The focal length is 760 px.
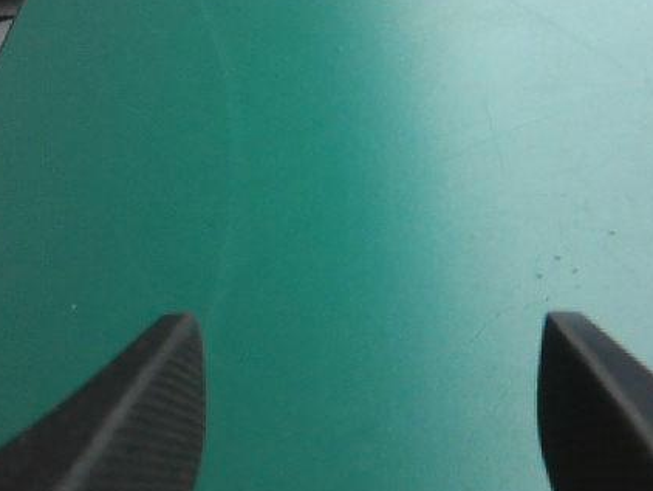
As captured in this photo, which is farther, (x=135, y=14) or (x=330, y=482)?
(x=135, y=14)

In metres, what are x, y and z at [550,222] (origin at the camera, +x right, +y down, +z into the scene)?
(0.117, -0.012, 0.397)

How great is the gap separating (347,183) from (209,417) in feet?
0.499

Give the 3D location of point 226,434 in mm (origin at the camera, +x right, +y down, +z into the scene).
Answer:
(-46, 87, 370)

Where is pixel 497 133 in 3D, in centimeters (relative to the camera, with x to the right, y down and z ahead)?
(10.1, -6.6, 44.4)

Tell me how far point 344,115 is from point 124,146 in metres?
0.150

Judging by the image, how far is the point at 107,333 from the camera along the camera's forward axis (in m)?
0.423

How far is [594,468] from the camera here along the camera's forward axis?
0.318 feet

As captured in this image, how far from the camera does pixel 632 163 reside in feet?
1.338

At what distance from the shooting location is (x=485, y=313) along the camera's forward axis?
37.4 cm

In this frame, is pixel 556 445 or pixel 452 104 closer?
pixel 556 445

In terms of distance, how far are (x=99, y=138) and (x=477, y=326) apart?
0.299 metres

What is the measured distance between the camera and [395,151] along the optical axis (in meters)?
0.456

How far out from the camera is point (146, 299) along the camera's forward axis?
16.98 inches

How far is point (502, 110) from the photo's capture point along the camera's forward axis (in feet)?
1.495

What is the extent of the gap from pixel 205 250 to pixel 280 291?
5.9 centimetres

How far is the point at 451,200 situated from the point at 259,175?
0.122m

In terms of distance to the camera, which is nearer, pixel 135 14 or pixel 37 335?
pixel 37 335

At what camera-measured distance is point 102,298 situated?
17.30 inches

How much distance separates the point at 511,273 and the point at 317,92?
196mm

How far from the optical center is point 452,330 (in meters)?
0.373

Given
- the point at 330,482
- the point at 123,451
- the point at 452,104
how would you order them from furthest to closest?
1. the point at 452,104
2. the point at 330,482
3. the point at 123,451

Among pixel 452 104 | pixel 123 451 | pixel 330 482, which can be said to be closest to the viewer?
pixel 123 451
